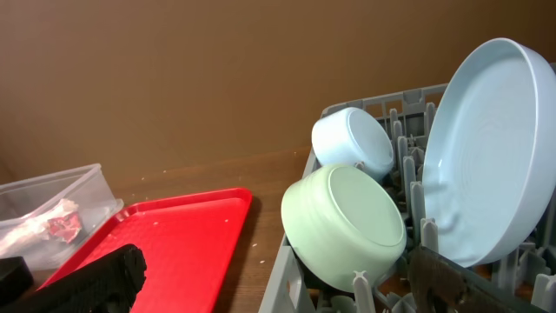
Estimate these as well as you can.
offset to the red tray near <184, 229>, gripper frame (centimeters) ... left by 15.3, down by 23.4, forward by 30.2
